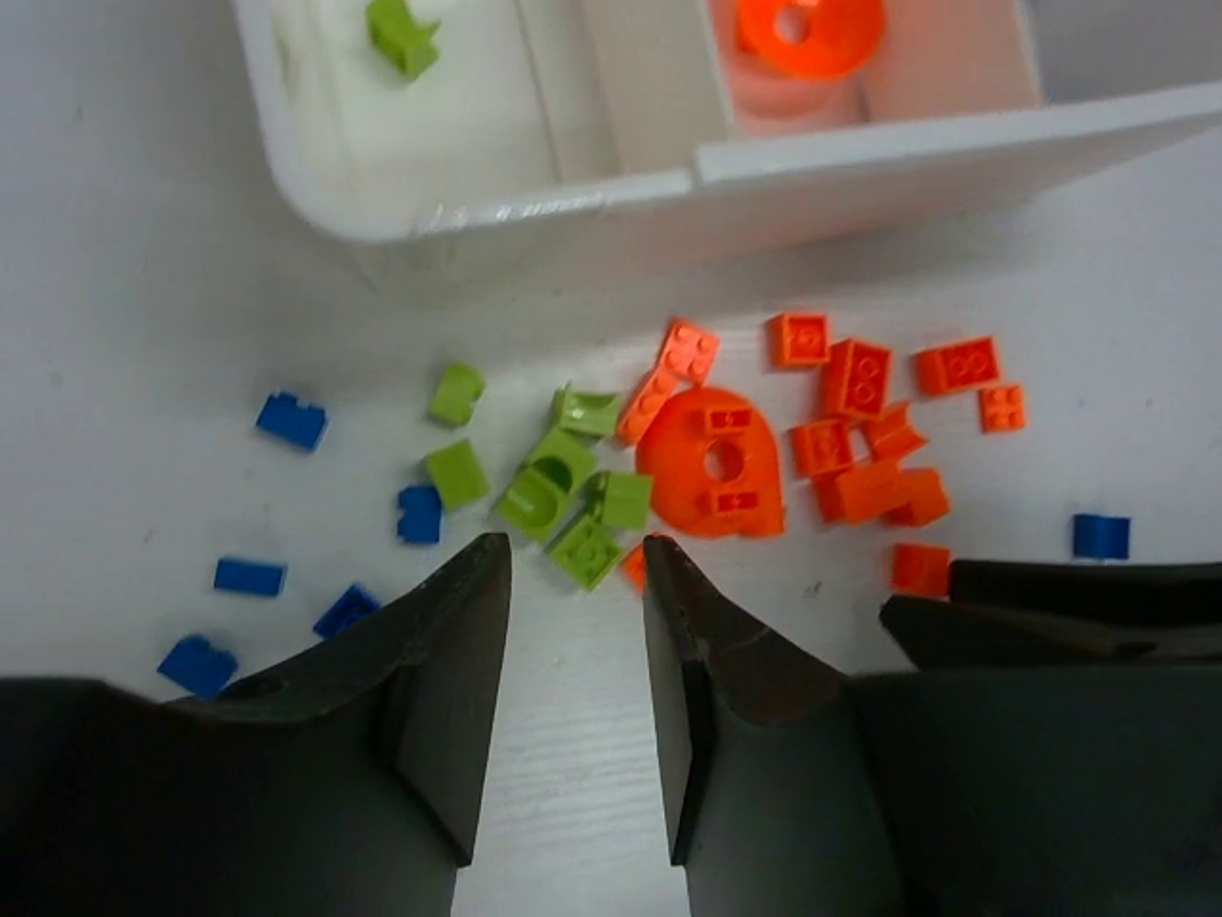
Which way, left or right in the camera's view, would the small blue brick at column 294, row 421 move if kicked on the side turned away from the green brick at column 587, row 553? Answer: Right.
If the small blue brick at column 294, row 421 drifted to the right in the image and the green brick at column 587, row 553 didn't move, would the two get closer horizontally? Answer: Yes.
